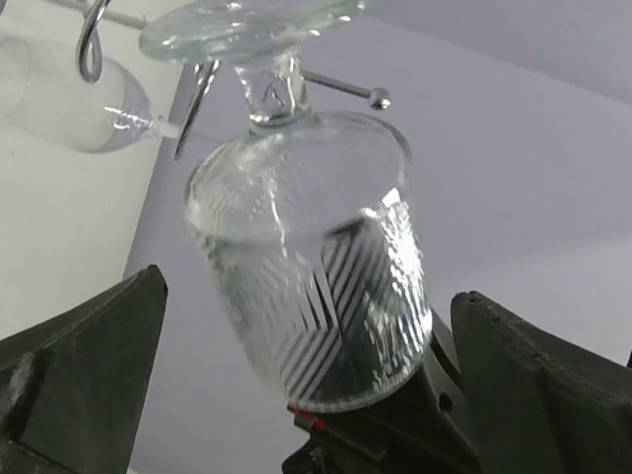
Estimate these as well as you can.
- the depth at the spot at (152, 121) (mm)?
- It's 392 millimetres away.
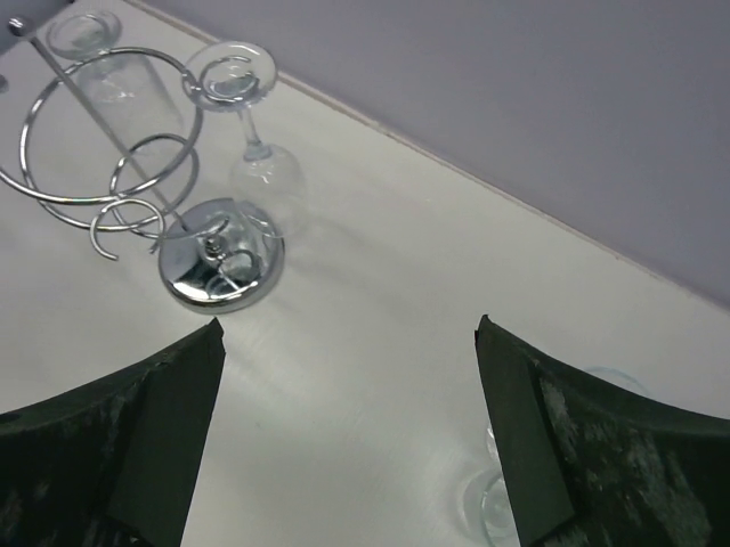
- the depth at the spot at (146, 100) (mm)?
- It's 405 millimetres away.
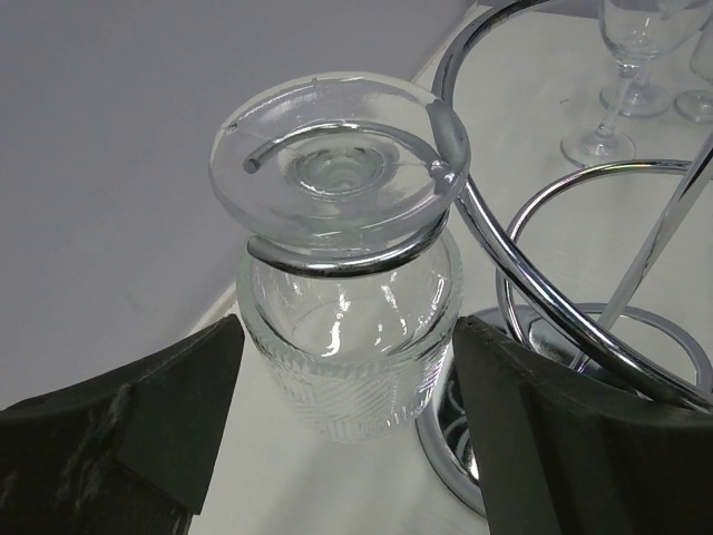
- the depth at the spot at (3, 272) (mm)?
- It's 220 millimetres away.
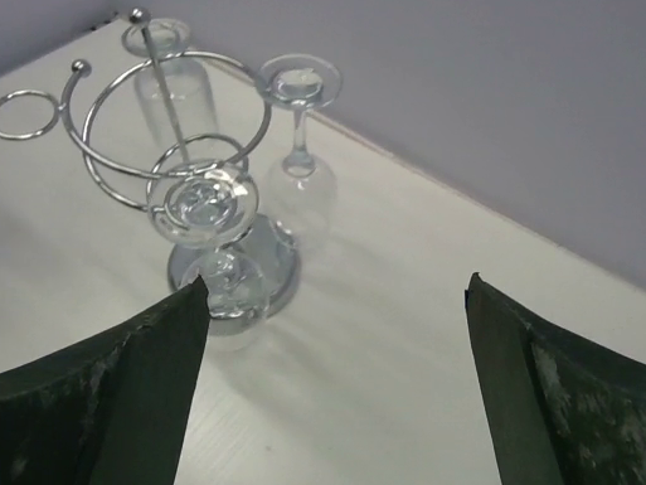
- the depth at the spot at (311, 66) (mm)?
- It's 404 millimetres away.
